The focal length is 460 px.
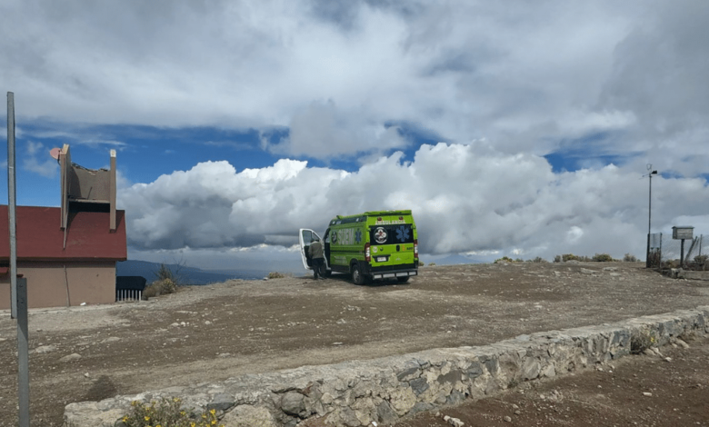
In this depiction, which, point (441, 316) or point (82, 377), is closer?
point (82, 377)

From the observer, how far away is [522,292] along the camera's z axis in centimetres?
1541

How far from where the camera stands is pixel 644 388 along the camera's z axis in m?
6.78

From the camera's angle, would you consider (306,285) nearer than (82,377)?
No

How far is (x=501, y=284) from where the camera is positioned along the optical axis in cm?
1748

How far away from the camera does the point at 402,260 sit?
17.2 metres

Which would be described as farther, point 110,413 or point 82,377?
point 82,377

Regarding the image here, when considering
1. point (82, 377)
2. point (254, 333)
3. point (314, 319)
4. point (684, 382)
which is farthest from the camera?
point (314, 319)

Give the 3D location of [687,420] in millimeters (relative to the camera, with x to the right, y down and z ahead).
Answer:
(4177, 2593, 5707)

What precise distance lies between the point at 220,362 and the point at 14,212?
3.92 meters

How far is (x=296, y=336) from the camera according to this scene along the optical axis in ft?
28.0

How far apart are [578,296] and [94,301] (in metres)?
15.9

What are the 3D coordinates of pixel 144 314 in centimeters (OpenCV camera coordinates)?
(-530, 255, 1147)

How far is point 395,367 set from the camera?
5.46 m

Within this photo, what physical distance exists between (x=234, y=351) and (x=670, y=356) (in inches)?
311

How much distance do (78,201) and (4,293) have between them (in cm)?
377

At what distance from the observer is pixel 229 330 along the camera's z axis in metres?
9.27

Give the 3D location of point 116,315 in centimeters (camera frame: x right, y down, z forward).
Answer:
(-592, 255, 1134)

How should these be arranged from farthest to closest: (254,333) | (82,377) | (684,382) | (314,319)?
1. (314,319)
2. (254,333)
3. (684,382)
4. (82,377)

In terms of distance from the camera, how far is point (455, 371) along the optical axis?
5891mm

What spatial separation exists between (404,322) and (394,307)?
7.16ft

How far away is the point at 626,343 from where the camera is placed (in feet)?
27.1

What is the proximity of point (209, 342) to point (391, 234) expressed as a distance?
979cm
